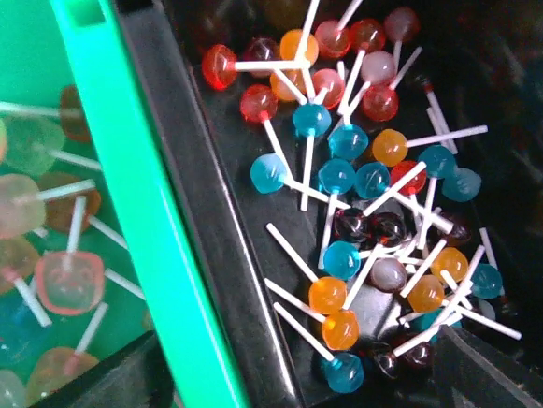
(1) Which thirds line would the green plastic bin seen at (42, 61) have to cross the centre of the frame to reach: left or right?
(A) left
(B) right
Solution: (B)
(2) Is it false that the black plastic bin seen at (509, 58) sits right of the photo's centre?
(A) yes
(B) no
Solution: (B)
